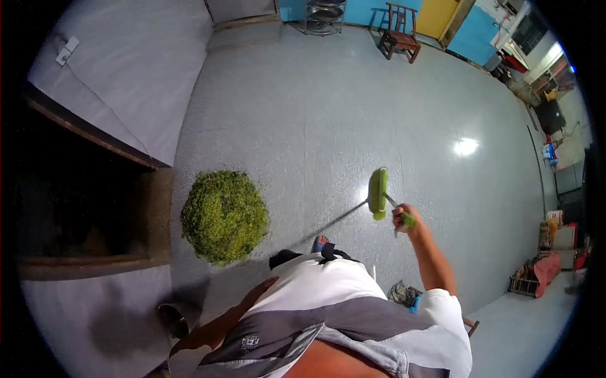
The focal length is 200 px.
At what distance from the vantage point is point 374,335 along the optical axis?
6.86 inches

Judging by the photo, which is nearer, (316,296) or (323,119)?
(316,296)

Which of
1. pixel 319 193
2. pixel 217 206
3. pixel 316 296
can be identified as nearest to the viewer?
pixel 316 296

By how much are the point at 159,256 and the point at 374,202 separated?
76.54 inches

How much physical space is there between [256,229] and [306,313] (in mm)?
1228

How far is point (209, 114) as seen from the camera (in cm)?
161.1

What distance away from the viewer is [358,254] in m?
1.362

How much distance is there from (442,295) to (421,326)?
0.135 meters

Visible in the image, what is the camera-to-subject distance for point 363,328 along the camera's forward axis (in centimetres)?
18.8

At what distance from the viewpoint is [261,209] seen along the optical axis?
143.8 centimetres

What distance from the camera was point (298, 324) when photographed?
0.712 feet

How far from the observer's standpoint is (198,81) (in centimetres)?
170.3

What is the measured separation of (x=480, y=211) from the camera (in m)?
1.447

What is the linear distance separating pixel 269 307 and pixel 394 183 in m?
1.449

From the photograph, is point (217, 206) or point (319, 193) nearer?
point (217, 206)

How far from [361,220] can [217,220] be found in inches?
41.09

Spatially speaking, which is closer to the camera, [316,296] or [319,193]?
[316,296]

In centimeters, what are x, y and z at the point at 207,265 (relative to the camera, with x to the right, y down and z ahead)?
(-76.2, 61.2, 136.9)

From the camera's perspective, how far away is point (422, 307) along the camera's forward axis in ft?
0.856

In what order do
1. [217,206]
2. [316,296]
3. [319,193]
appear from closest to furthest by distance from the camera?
1. [316,296]
2. [217,206]
3. [319,193]

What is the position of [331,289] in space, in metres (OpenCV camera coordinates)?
(0.053, 0.174, 0.309)

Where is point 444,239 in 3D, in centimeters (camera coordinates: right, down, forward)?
(133.8, 45.5, 140.8)

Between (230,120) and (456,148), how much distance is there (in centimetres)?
232.2
